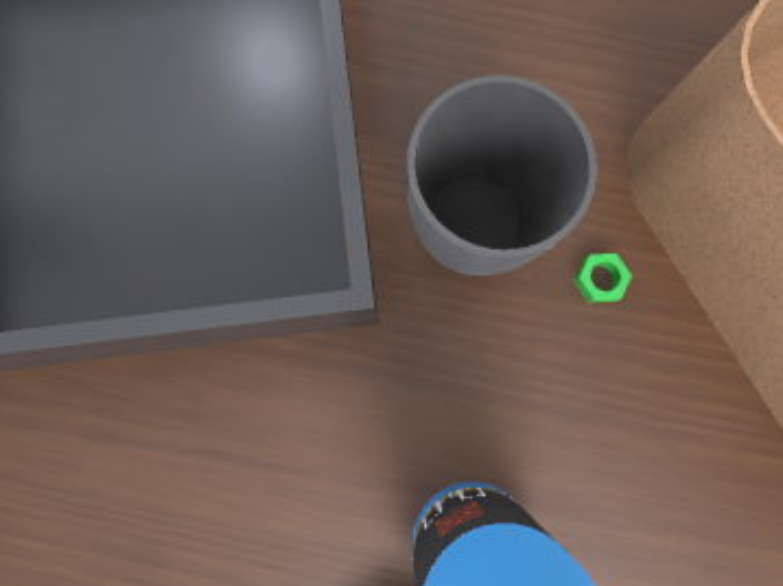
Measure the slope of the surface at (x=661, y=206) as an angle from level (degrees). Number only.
90
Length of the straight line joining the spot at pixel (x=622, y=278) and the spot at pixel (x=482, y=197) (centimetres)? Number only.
7
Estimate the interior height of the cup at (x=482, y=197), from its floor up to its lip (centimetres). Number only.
9
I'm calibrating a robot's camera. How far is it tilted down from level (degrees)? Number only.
83
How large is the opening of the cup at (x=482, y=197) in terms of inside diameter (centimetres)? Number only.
6
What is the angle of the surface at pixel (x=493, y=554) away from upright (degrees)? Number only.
22
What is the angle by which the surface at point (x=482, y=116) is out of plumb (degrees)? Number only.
2
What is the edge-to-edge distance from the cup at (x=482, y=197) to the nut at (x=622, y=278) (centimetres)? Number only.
3
